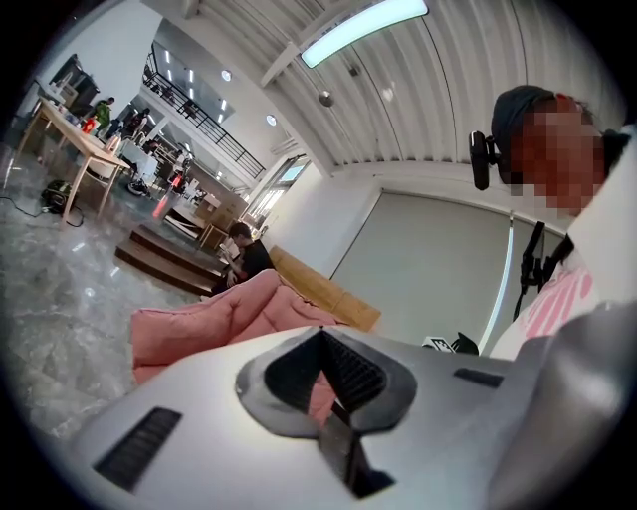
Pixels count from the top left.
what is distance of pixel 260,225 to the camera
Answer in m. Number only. 2.55
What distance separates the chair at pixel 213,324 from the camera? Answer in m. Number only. 0.49
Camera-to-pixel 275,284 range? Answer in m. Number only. 0.80
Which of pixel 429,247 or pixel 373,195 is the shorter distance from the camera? pixel 429,247
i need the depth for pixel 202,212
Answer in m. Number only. 2.48
